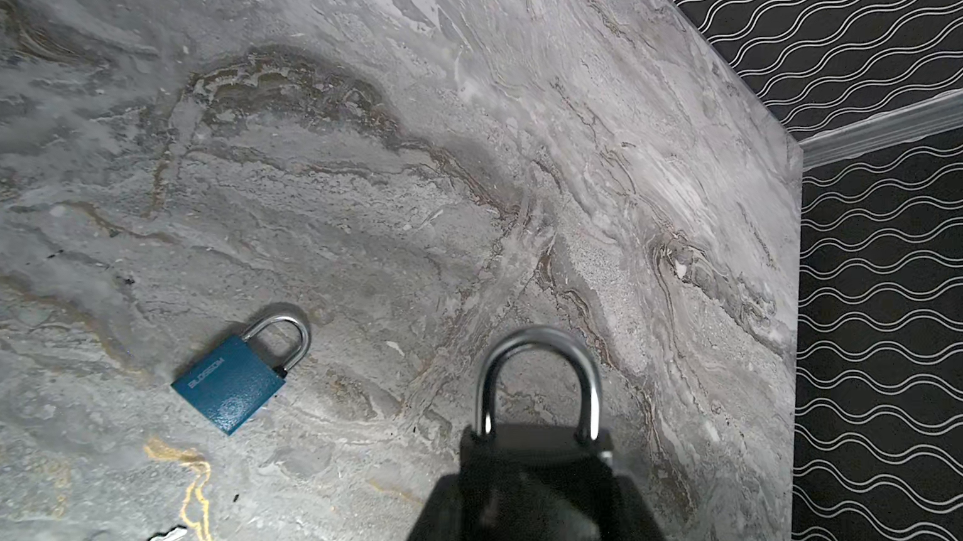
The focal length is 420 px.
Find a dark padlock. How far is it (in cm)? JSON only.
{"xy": [534, 478], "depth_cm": 8.2}
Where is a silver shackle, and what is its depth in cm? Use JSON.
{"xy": [539, 337], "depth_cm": 8.4}
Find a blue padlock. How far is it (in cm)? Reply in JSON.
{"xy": [229, 384], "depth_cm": 22.0}
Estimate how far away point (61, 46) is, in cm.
20.7
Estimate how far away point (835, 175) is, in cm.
73.3
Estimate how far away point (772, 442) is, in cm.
56.1
